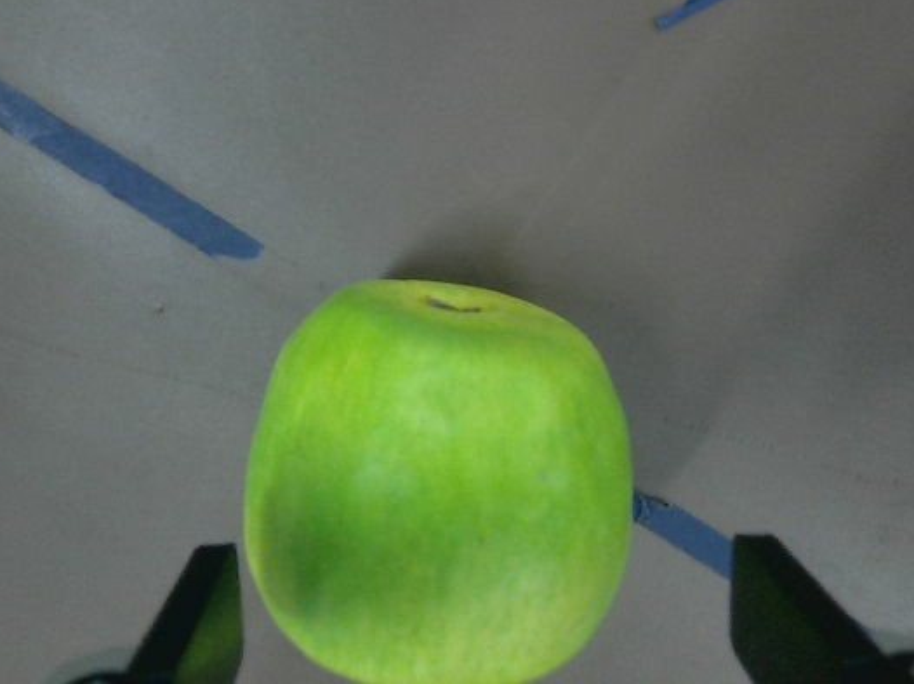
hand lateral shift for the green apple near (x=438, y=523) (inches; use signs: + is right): -0.3
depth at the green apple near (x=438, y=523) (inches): 5.4
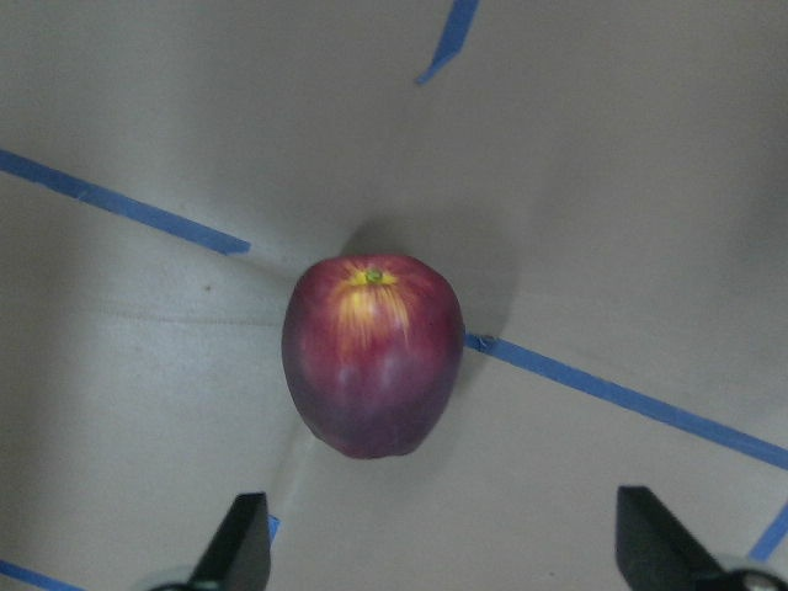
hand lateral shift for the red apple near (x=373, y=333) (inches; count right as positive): -0.8
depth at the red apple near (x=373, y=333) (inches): 8.2
